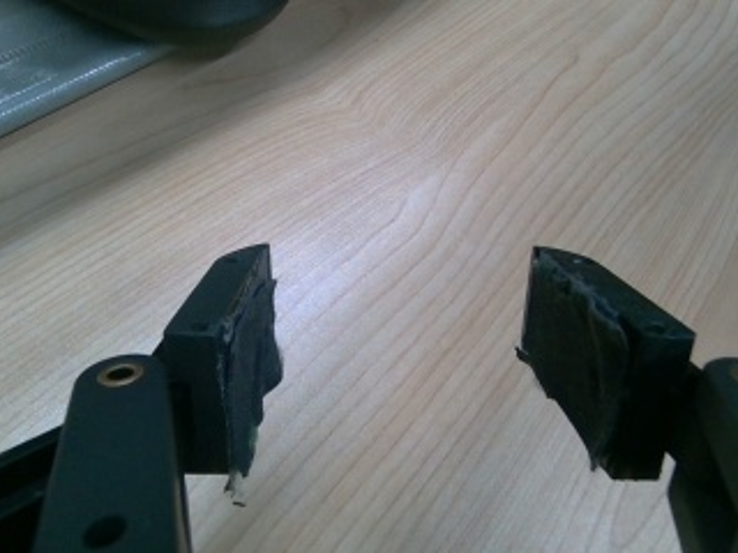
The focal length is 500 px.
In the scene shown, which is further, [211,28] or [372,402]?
[211,28]

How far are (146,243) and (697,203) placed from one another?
249 millimetres

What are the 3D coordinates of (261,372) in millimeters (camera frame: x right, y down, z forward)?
(-20, 17, 91)

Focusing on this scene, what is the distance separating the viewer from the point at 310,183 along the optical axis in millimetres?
195

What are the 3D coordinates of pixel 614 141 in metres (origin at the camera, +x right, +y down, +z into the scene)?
(0.123, -0.068, 0.254)

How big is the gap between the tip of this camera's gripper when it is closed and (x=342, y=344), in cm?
6.1

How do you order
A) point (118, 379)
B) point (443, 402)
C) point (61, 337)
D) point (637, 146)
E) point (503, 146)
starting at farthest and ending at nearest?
point (637, 146), point (503, 146), point (443, 402), point (61, 337), point (118, 379)

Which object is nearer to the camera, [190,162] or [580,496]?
[580,496]

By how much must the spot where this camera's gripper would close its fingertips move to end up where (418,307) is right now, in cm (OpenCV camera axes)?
(1.2, 0.9, 7.0)

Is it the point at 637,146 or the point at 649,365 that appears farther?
the point at 637,146

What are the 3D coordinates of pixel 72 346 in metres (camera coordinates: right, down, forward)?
(-0.088, 0.021, 0.145)

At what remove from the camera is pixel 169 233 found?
170 mm

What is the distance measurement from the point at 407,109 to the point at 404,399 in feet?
0.433

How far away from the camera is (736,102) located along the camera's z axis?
299mm

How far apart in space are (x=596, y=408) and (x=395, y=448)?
88 millimetres

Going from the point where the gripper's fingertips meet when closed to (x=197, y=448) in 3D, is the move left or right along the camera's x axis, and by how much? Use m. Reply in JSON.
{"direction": "left", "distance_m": 0.031}

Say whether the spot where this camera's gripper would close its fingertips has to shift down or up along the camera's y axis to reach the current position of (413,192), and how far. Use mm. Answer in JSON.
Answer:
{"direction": "up", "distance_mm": 36}

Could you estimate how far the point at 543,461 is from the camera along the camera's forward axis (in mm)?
166

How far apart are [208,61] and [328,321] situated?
0.417ft

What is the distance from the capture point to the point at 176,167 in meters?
0.183

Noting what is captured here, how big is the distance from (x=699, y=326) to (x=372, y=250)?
0.464ft

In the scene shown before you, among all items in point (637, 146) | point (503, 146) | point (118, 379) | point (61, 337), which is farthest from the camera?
point (637, 146)

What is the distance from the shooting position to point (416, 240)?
0.640ft

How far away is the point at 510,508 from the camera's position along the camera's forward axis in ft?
0.515

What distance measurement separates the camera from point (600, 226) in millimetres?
224

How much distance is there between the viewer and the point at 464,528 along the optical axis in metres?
0.151

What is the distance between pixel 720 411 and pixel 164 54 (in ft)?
0.721
